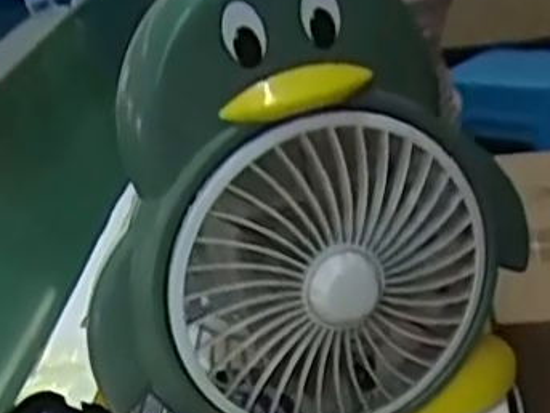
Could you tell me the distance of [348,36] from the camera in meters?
0.574

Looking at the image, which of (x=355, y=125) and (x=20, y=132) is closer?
(x=355, y=125)

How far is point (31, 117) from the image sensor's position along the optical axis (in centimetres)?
148.8

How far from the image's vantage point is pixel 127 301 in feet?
1.666

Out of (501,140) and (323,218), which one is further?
(501,140)

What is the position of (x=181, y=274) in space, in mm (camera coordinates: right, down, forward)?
(-48, 35, 493)

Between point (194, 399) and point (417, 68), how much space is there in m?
0.246

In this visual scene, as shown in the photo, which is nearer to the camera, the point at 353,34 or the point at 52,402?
the point at 353,34

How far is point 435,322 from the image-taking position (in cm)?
54.7

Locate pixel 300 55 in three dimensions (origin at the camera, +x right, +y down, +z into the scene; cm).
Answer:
(1.4, -7.8, 50.0)

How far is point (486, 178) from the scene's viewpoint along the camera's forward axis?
0.559 meters

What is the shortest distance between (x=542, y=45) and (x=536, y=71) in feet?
0.185

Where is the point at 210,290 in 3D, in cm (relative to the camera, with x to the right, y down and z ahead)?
(-3.3, 4.4, 49.6)

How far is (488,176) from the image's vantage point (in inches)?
22.15

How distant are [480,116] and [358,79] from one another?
1157 millimetres

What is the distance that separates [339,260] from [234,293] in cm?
5.8

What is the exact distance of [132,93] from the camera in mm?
504

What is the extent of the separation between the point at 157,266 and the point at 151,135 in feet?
0.221

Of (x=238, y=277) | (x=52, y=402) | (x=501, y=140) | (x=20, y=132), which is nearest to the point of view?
(x=238, y=277)

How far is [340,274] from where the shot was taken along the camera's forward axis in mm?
503

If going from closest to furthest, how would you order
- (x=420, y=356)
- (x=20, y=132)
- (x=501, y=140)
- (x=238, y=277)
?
(x=238, y=277) < (x=420, y=356) < (x=20, y=132) < (x=501, y=140)

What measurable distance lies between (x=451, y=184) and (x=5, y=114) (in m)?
1.054

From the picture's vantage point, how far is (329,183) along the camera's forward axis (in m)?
0.509
